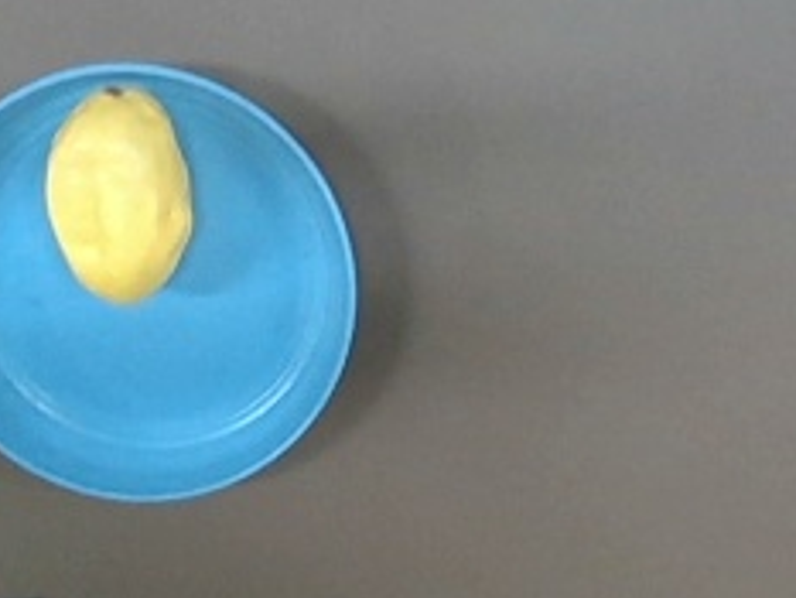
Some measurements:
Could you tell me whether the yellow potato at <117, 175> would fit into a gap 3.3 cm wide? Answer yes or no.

no

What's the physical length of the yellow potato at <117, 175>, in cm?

8.3 cm

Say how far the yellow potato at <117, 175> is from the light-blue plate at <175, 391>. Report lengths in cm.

12.2 cm

